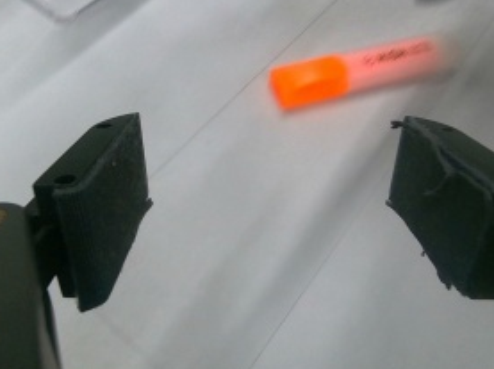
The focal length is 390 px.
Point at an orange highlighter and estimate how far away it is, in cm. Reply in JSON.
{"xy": [318, 79], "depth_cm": 21.3}
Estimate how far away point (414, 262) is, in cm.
18.9
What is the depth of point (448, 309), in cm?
18.1
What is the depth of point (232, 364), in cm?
16.3
